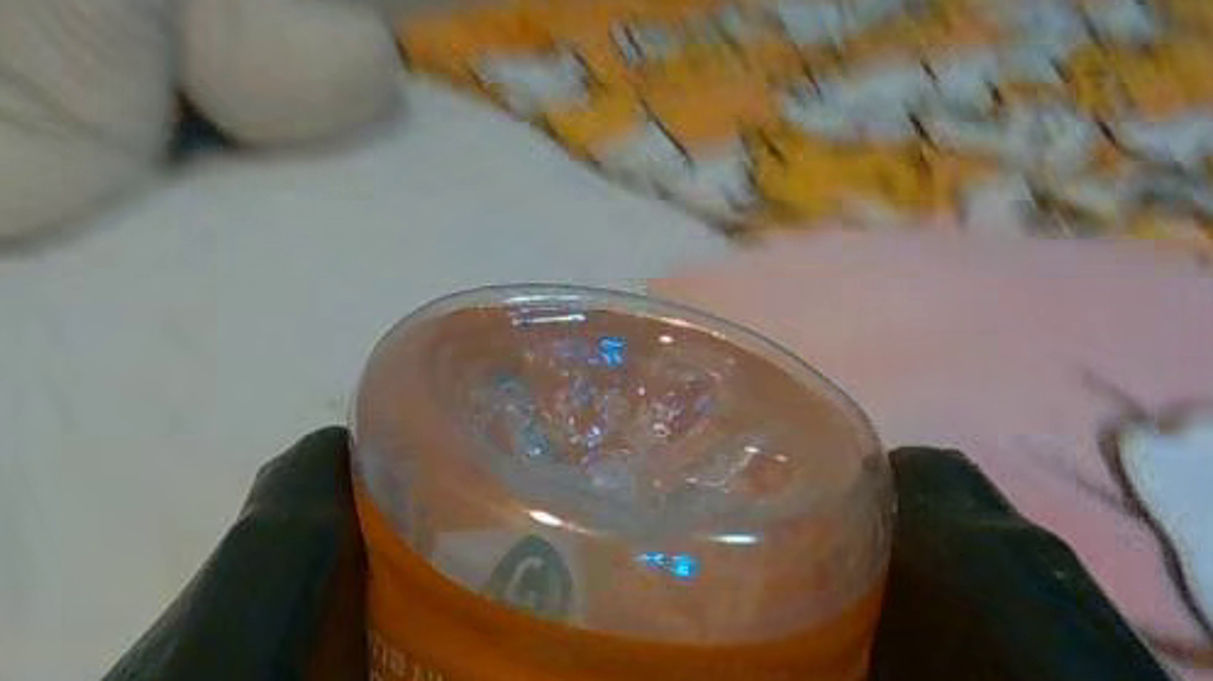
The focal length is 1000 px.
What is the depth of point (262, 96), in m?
0.86
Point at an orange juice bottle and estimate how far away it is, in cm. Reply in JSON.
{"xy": [601, 618], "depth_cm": 6.9}
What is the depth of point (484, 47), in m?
1.02
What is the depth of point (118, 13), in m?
0.82
